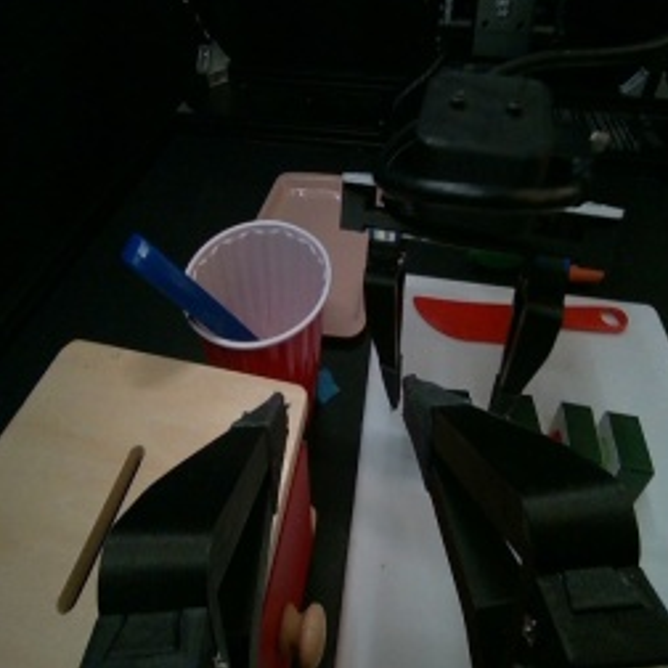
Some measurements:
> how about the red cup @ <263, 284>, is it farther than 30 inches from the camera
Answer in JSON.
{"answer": false}
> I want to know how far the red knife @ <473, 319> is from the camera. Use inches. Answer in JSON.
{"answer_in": 14.5}
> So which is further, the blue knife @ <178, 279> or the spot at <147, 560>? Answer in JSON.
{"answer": "blue knife @ <178, 279>"}
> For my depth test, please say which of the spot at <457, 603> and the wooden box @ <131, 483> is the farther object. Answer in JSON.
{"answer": "spot at <457, 603>"}
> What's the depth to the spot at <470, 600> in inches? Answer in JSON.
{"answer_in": 3.9}
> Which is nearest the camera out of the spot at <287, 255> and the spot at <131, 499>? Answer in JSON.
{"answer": "spot at <131, 499>"}
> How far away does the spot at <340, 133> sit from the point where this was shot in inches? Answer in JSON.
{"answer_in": 22.3}
